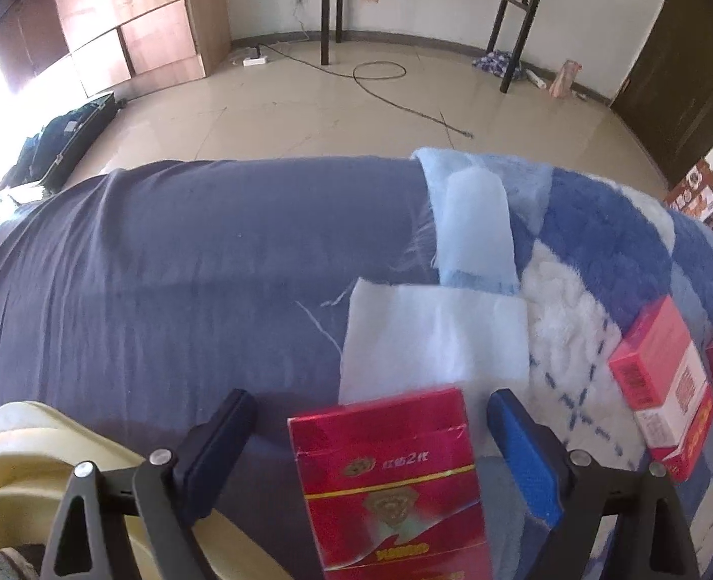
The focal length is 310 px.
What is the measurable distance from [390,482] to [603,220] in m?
0.17

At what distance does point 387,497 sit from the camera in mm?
75

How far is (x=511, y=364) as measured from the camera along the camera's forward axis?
0.10m

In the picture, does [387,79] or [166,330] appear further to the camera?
[387,79]

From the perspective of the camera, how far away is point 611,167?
92.1cm

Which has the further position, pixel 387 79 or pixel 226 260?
pixel 387 79

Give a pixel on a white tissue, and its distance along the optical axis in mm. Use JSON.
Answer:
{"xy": [433, 334], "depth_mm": 107}

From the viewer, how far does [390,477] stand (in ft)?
0.26

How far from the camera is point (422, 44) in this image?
3.997 feet

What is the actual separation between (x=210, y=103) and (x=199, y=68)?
340 millimetres

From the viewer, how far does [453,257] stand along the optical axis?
4.45 inches

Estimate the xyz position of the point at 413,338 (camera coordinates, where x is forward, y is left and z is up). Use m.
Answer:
(0.108, -0.020, -0.017)

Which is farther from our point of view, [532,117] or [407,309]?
[532,117]

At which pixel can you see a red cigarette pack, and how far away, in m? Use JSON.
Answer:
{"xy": [393, 506], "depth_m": 0.074}

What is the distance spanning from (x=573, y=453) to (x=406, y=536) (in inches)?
2.15

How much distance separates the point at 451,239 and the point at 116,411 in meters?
0.16

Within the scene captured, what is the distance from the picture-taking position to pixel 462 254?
0.11 m

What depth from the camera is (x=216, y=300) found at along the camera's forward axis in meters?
0.11

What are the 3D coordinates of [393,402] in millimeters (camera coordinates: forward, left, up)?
(87, -11, -34)
